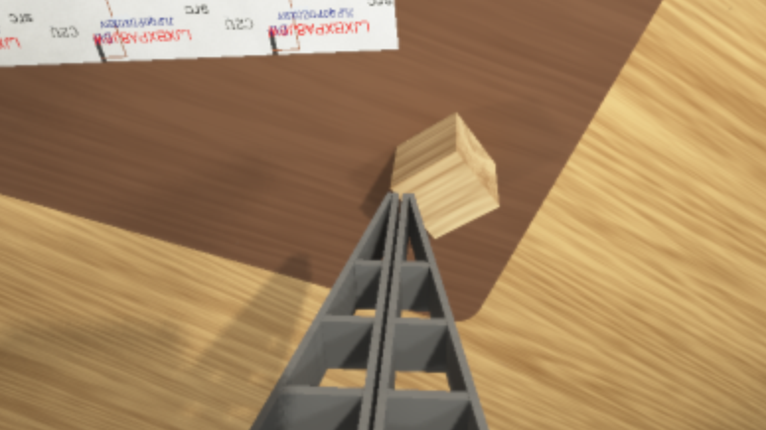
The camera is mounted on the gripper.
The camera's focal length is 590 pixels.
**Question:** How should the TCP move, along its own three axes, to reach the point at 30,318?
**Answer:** Left: 8.1 inches, then down: 5.7 inches, then forward: 3.5 inches.

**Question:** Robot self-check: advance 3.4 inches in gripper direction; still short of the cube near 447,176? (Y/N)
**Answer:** N.

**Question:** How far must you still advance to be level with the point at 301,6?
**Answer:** 3.4 inches.

